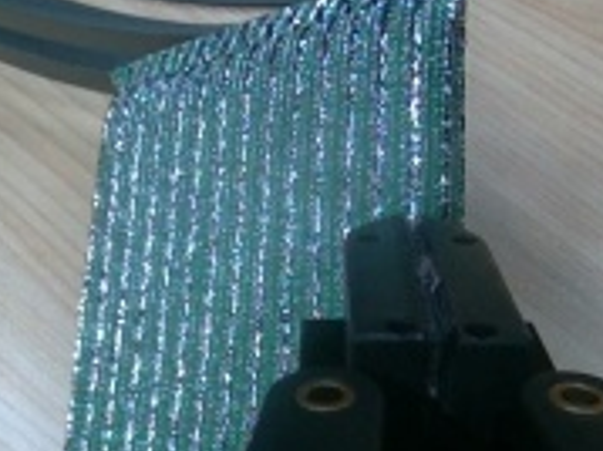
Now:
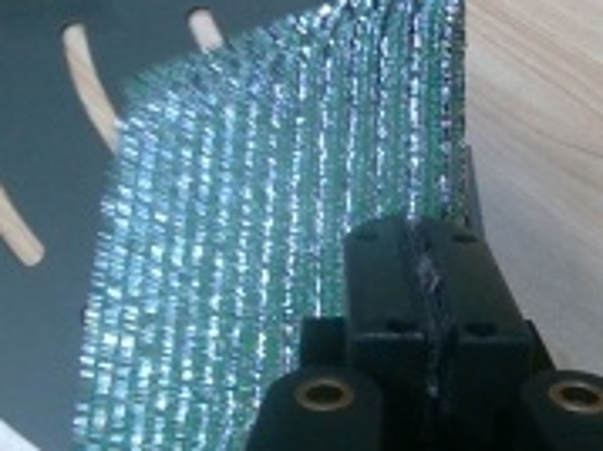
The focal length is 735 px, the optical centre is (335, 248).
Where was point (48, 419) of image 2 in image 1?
out of view
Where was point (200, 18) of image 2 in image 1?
out of view
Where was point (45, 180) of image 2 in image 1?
out of view
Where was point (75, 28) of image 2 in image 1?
out of view
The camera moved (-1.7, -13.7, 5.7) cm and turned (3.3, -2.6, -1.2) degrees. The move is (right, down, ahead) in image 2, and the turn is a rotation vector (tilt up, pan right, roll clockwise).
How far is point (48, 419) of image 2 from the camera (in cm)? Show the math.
Same point in image 1: out of view, so can't triangulate
Depth by eye ≈ 19.2 cm
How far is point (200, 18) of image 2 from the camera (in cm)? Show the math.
Same point in image 1: out of view, so can't triangulate
Depth by eye ≈ 23.1 cm
